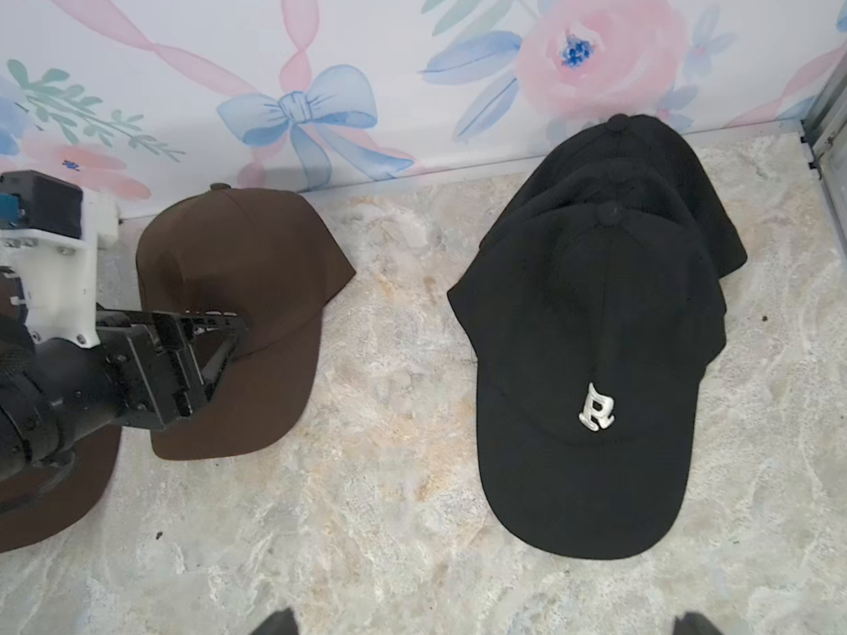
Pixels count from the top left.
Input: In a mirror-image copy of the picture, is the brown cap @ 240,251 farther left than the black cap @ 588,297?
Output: no
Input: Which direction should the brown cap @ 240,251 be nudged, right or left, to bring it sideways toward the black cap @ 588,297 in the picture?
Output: right
